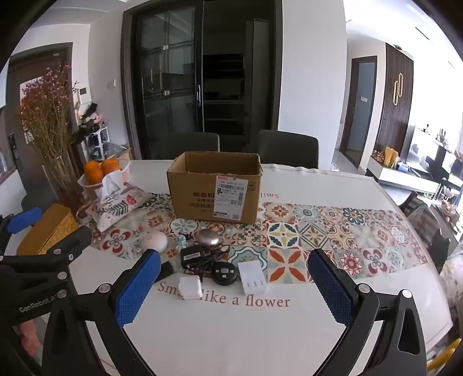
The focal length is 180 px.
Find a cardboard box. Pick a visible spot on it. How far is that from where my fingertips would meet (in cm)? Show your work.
Where the fingertips would meet: pixel (235, 248), depth ≈ 12.9 cm
Cardboard box: pixel (211, 186), depth ≈ 43.0 cm
Forward = object depth - fingertip depth = 43.0 - 12.9 = 30.1 cm
Right of the fingertips ≈ -5.6 cm
Down from the fingertips ≈ -6.8 cm
Distance = sqrt(forward^2 + right^2 + down^2) = sqrt(30.1^2 + (-5.6)^2 + (-6.8)^2) = 31.4 cm
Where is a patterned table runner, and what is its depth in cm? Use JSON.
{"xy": [367, 242], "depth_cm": 42.4}
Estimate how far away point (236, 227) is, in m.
0.491
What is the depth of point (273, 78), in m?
1.259
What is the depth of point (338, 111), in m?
1.308
